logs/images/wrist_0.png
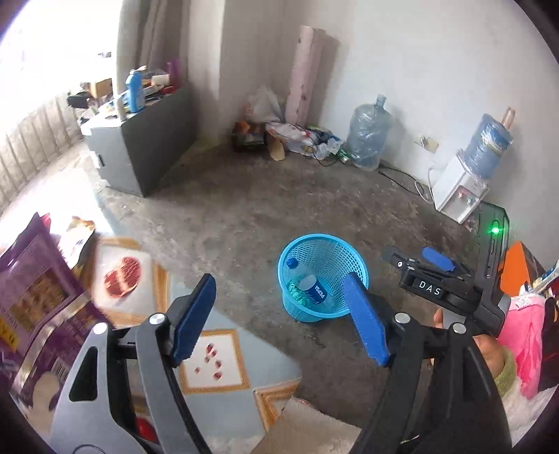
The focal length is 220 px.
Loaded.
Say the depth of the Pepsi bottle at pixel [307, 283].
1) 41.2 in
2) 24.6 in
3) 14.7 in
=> 2
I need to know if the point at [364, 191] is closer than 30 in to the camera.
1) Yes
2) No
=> 2
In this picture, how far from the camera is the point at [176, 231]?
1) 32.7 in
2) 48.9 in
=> 1
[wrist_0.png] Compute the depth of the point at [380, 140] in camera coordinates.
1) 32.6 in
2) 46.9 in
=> 2
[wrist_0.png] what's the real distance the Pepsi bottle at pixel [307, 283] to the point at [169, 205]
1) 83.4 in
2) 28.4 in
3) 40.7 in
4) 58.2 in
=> 2
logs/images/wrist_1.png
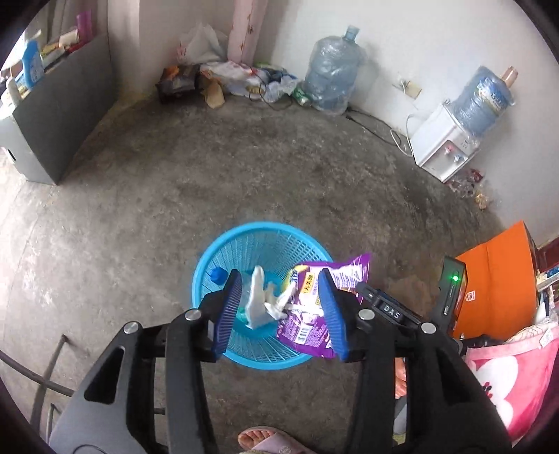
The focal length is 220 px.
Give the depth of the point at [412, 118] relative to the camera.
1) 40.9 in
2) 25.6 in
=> 1
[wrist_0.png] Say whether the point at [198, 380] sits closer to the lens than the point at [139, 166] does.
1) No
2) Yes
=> 2
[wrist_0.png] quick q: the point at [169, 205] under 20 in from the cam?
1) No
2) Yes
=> 1
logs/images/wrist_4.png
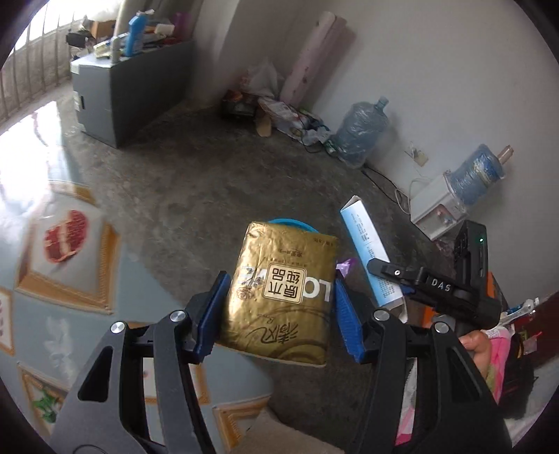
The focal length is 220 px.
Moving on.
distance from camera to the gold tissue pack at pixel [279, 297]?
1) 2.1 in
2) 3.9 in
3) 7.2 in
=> 2
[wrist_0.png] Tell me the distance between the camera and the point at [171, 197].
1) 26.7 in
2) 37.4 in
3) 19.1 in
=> 2
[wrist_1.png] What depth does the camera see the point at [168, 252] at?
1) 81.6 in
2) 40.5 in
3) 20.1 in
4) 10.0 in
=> 3
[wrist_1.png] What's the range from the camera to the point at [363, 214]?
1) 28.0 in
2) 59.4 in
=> 1
